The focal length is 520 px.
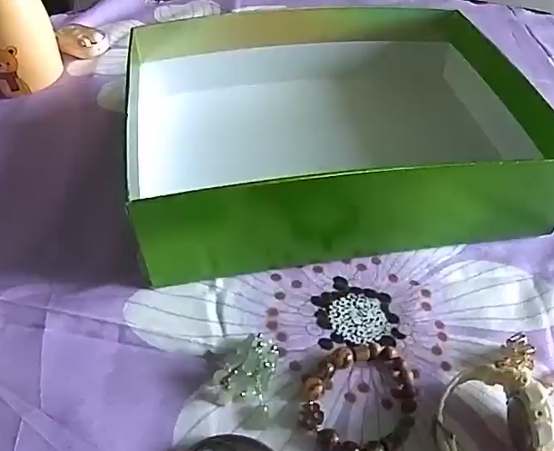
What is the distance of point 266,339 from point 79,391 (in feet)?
0.346

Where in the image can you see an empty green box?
(335, 222)

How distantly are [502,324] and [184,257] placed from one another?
0.624 feet

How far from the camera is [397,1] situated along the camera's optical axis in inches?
23.21

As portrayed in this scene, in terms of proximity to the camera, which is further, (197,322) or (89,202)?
(89,202)

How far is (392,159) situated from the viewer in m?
0.374

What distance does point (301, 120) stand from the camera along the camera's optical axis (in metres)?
0.405

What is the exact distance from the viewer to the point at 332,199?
269 millimetres

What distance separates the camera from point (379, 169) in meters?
0.259

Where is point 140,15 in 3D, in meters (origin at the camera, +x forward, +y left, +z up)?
(0.560, 0.155, 0.254)

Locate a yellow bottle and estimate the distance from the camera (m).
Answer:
[8,28], 0.404 m

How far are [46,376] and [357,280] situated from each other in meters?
0.189

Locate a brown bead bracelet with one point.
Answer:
(356,402)

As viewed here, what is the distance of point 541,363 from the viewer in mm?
266

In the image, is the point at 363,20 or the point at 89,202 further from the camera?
the point at 363,20

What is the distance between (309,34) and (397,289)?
23.2cm

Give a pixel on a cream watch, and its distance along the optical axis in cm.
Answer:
(500, 418), 24.4 cm

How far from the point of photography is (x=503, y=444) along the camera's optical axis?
233 millimetres

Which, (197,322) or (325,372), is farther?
(197,322)

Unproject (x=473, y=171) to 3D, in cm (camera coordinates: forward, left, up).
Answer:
(27.1, -10.8, 3.3)

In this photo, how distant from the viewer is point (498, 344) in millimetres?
274
